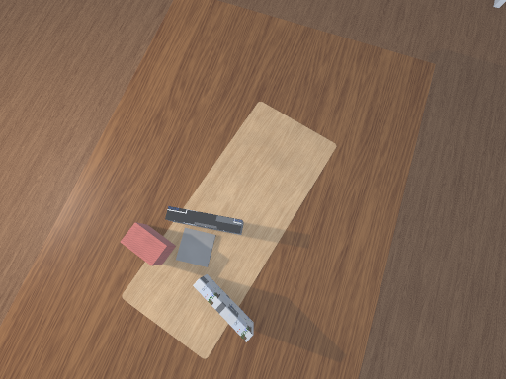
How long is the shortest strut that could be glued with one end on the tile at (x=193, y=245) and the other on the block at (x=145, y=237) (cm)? ~1.0 cm
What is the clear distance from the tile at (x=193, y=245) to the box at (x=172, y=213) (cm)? ~0.8 cm
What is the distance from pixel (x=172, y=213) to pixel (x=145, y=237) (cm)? ~7.5 cm
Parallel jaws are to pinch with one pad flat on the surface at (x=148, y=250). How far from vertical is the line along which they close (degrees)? ~0 deg
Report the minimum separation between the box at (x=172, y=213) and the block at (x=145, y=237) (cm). ~4.2 cm
